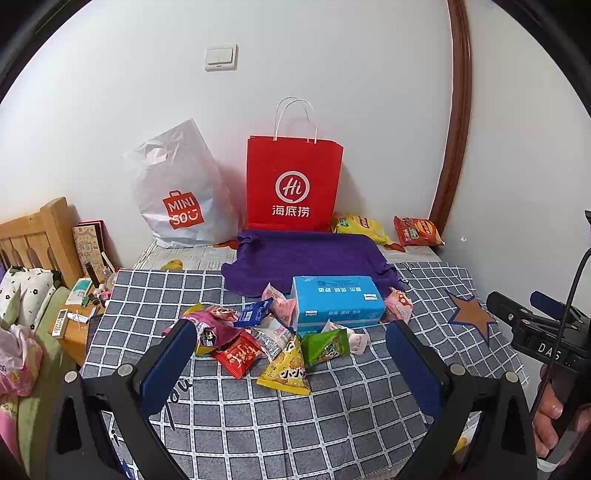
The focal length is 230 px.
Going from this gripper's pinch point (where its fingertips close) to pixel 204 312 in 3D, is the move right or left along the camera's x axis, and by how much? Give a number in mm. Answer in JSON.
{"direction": "left", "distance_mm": 128}

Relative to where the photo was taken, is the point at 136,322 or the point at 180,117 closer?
the point at 136,322

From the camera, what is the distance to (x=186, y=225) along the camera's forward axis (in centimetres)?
51.5

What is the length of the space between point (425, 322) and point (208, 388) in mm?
420

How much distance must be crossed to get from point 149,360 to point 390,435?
12.64 inches

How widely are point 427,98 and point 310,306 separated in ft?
2.524

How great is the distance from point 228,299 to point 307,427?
0.274m

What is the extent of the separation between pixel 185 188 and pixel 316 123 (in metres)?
0.399

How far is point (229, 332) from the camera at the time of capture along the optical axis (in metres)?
0.330

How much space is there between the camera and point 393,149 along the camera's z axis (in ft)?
2.060

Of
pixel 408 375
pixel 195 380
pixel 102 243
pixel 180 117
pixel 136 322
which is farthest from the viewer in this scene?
pixel 102 243

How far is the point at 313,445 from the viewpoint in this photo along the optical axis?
0.214 metres

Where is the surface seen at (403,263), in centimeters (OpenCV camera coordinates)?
(30.2, 1.7, 56.6)

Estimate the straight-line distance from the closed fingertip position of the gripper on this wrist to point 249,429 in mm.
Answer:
217

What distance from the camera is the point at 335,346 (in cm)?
31.4

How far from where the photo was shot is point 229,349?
0.305m

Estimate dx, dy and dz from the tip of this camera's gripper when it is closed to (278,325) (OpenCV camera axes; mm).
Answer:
(-22, 75, 223)

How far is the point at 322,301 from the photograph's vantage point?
1.191ft

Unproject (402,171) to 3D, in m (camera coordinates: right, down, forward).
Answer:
(0.376, -0.291, 0.672)

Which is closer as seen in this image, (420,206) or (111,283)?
(111,283)

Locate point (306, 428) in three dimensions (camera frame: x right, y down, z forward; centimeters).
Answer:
(1.9, 22.4, 23.4)

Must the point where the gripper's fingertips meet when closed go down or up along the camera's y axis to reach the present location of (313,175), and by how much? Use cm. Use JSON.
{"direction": "up", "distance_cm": 23.3}

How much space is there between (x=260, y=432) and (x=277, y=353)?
0.123 m

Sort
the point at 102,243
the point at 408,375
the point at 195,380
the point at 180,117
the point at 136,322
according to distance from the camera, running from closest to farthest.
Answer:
the point at 408,375
the point at 195,380
the point at 136,322
the point at 180,117
the point at 102,243

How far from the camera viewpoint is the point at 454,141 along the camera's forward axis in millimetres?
579

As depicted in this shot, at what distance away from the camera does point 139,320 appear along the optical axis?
33.9 centimetres

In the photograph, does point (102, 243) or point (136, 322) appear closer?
point (136, 322)
